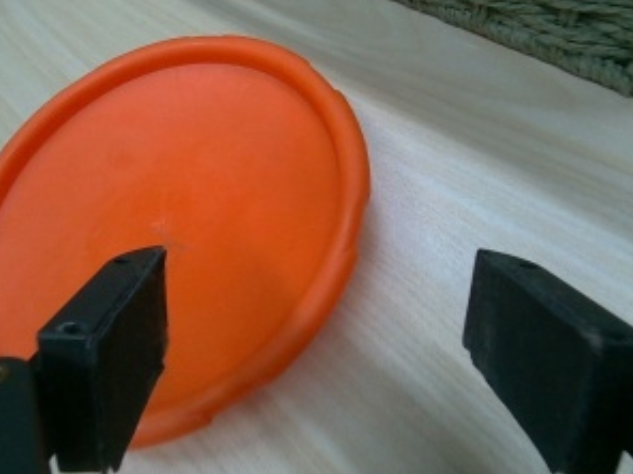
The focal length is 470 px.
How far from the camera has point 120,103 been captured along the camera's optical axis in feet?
0.599

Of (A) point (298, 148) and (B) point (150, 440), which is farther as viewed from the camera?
(A) point (298, 148)

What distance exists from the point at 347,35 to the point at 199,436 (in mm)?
158

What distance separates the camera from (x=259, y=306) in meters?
0.141

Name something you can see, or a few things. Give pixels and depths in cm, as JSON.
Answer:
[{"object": "disc", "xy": [161, 218], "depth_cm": 16.3}]

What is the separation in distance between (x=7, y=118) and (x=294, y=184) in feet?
0.541

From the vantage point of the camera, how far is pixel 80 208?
0.168m

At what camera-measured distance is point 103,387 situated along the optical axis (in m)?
0.063

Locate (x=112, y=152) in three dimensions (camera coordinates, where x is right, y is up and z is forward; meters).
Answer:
(-0.081, 0.033, 0.176)

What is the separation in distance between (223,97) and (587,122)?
12.1 centimetres

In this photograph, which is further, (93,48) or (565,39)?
(93,48)

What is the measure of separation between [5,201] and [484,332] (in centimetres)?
17.6

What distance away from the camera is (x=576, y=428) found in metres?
0.069

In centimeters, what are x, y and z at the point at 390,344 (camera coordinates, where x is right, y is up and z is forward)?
(2.1, -3.1, 13.5)

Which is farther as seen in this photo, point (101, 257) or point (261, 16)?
point (261, 16)

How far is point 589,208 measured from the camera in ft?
0.462

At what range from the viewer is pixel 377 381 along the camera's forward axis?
0.429 ft

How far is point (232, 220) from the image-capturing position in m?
0.157
